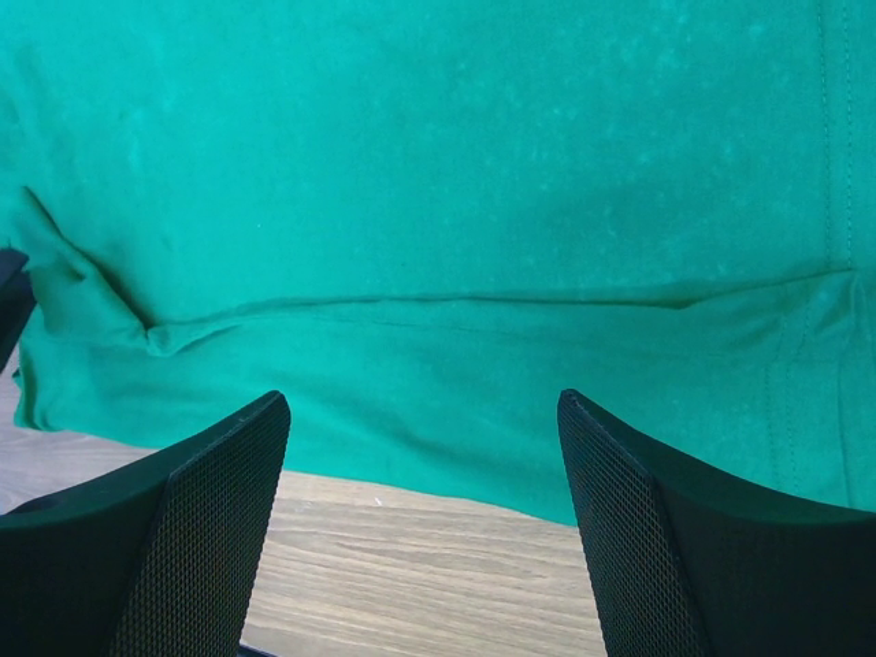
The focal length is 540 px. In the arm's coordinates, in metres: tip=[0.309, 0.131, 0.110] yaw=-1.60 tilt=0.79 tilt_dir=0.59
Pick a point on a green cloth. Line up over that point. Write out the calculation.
Green cloth: at (418, 218)
Where the gripper would land: (540, 327)
Error right in the image ≈ -0.057 m
Error up in the image ≈ 0.044 m
Image right, in the arm's axes = (cos(yaw), sin(yaw)) = (cos(-1.60), sin(-1.60)) = (-0.029, -1.000)
Image up, in the arm's axes = (-sin(yaw), cos(yaw)) = (1.000, -0.029)
Move = error right · image right + error up · image up = -0.057 · (-0.029, -1.000) + 0.044 · (1.000, -0.029) = (0.046, 0.056) m
Target = tip + move = (0.309, 0.131) + (0.046, 0.056) = (0.355, 0.187) m
Distance to move = √(0.046² + 0.056²) = 0.072 m
Lined up to begin with (within 0.02 m)? 0.072 ≥ 0.02, so no
